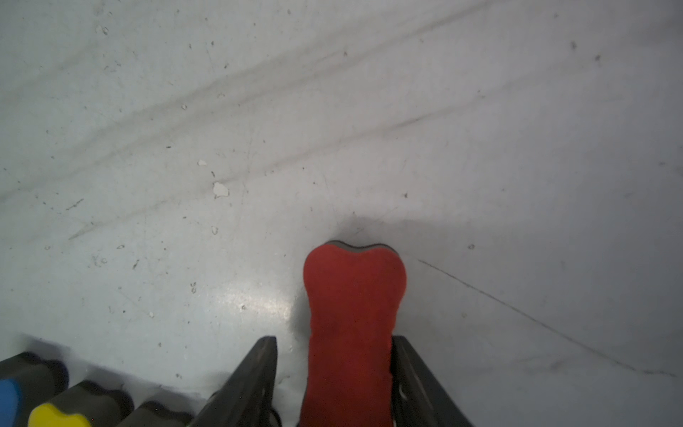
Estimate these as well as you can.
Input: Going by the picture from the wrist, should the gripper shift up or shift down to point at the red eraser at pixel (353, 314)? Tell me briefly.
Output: Up.
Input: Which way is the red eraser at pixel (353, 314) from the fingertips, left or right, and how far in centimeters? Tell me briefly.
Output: Around 0.6 cm right.
